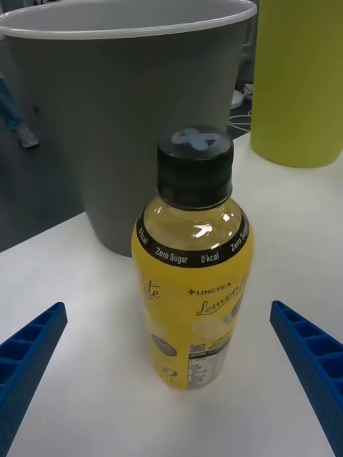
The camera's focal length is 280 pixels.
Can you estimate how wide the bottle at pixel (x=193, y=285) actually is?

I'd put it at 5.7 centimeters.

Say which is more distant from the camera: the bottle at pixel (x=193, y=285) or the gray bin at pixel (x=121, y=108).

I think the gray bin.

